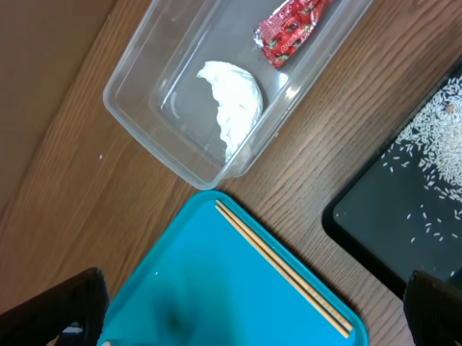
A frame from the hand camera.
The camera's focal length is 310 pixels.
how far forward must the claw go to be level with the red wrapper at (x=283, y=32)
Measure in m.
around 0.344 m
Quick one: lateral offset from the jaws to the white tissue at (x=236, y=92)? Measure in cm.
2.5 cm left
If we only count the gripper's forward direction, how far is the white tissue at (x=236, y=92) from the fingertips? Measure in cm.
around 32.2 cm
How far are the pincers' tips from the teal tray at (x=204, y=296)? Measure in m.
around 0.398 m
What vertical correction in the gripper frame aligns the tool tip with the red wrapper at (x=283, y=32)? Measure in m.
0.069 m up
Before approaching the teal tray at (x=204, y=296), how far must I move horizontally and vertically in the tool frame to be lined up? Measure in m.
0.075 m left, 0.285 m down
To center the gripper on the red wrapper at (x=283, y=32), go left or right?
right
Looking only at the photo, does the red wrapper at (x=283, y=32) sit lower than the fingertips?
no
